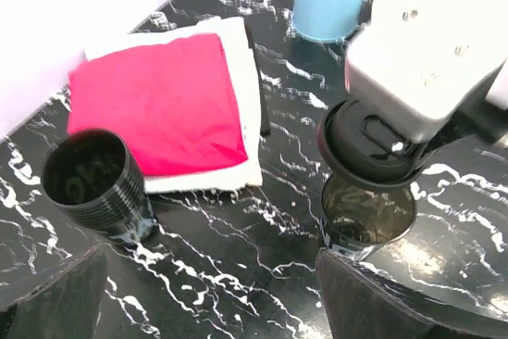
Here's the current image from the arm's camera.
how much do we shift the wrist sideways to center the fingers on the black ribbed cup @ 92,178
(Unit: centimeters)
Left: 14.0 centimeters.
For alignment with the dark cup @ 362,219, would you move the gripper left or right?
Right.
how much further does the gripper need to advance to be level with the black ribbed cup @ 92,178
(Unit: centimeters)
20.6 centimeters.
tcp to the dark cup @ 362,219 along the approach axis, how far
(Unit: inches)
5.0 inches.
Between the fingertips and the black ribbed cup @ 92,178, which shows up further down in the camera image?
The fingertips.
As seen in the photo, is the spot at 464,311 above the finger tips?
No.
